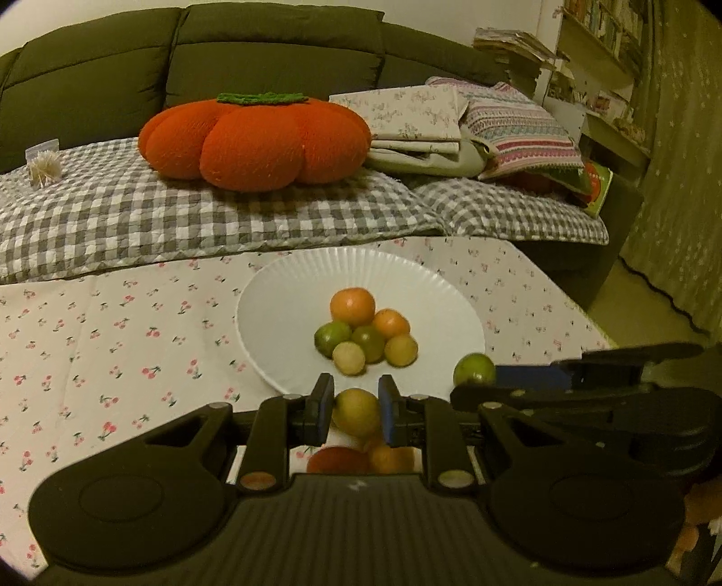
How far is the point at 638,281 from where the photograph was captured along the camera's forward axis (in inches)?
60.58

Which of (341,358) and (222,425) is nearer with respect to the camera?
(222,425)

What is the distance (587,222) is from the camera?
2.226 feet

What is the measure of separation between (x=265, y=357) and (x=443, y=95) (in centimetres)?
68.1

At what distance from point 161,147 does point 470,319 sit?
40.9 centimetres

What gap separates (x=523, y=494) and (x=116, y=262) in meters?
0.41

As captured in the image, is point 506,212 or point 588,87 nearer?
point 506,212

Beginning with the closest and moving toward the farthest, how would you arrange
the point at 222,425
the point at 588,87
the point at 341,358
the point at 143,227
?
the point at 222,425
the point at 341,358
the point at 143,227
the point at 588,87

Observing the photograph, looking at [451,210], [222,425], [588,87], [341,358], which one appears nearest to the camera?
[222,425]

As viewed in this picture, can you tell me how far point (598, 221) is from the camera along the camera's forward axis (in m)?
0.71

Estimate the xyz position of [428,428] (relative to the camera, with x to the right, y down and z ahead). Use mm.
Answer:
(19, 34, 85)

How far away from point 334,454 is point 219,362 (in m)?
0.13

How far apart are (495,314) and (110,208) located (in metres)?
0.49

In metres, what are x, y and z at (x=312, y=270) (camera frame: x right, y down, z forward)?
(-0.044, -0.033, 0.337)

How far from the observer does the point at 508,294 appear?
410 millimetres

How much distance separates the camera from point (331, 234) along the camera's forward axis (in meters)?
0.42

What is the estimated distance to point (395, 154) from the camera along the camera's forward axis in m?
0.60

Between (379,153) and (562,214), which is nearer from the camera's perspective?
(379,153)

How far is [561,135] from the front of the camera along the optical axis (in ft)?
2.07

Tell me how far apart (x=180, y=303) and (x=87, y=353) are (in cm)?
11.0

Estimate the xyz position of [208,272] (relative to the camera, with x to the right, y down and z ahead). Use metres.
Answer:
(-0.166, -0.035, 0.351)

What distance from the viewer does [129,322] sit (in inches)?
10.73

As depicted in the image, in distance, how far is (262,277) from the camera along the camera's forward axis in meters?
0.30
